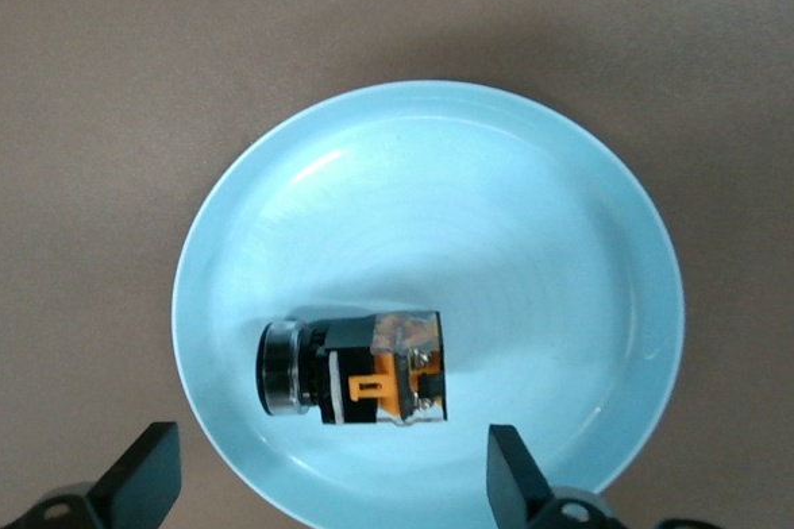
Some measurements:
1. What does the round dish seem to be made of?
Probably plastic
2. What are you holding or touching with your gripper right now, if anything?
My gripper is open and isn't holding anything.
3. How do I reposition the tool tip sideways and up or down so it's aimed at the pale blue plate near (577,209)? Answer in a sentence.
You'd go 8.6cm to the right and 7.6cm up.
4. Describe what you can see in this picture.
A black and orange push-button switch with a clear cover lies on its side on a round light blue plate, which sits on a brown surface with two dark gripper fingers at the bottom edge.
